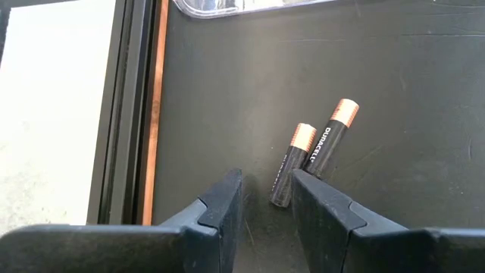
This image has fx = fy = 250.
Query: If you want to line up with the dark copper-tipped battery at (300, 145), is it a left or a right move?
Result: right
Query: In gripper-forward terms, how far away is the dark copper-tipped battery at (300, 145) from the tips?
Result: 0.025 m
